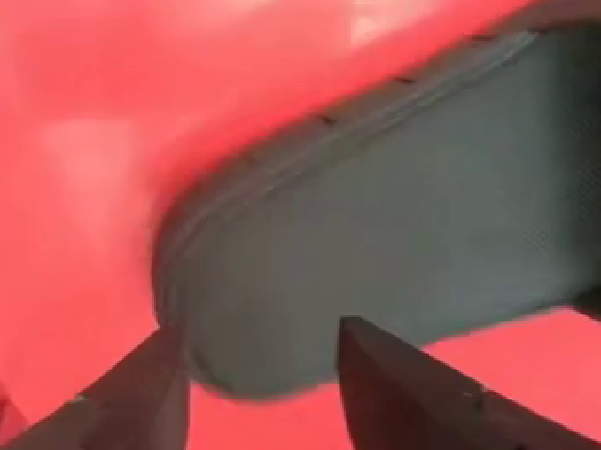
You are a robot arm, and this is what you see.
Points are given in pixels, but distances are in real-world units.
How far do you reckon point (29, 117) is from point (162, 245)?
2.2 in
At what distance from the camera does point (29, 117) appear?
6.5 in
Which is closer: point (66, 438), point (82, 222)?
Point (66, 438)
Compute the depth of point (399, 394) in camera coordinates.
3.2 in
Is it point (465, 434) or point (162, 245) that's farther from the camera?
Point (162, 245)
